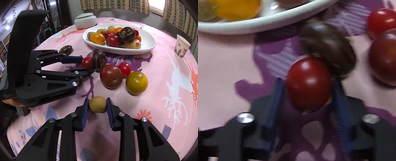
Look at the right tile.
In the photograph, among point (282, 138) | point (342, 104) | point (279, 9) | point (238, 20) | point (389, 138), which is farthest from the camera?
point (279, 9)

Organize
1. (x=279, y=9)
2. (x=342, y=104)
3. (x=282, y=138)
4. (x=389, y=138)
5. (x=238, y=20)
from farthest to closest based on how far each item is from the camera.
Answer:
(x=279, y=9) → (x=238, y=20) → (x=282, y=138) → (x=342, y=104) → (x=389, y=138)

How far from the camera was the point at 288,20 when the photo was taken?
0.427 ft

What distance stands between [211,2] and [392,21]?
15.0cm

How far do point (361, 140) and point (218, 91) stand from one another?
0.356 ft

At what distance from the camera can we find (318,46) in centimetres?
11.0

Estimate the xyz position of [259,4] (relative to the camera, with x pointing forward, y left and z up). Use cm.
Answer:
(14.9, 3.2, 6.3)

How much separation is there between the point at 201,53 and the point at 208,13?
37 mm

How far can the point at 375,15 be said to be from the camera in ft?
0.431

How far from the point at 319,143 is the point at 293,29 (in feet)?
0.310

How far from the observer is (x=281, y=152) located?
11.6 cm

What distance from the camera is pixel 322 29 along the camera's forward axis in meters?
0.112

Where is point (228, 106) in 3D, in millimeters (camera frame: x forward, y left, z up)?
(133, 50, -21)

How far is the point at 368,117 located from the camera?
3.30 inches

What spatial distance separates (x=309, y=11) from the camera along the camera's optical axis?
0.418 ft

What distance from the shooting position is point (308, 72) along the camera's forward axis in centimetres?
11.2

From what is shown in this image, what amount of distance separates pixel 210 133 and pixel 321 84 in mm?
68

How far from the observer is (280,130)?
0.123 m

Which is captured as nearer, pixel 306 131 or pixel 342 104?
pixel 342 104

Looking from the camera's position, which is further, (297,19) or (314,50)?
(297,19)

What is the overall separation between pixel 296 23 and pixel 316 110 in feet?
0.265

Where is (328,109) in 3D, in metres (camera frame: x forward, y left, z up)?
(0.125, -0.021, -0.020)

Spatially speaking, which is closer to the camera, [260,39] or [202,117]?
[202,117]
